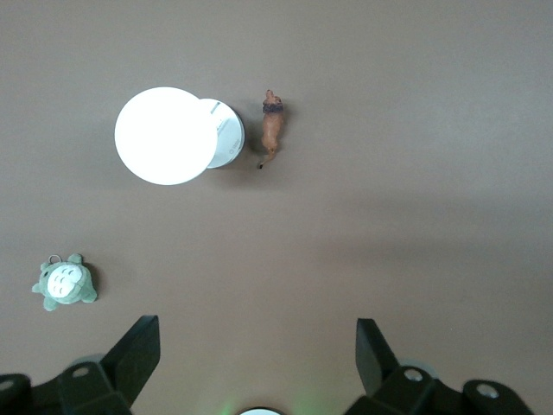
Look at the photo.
Question: fingers to the lion at (272, 126) how far
Roughly is fine. Reply in plain English.
Answer: I estimate 428 mm.

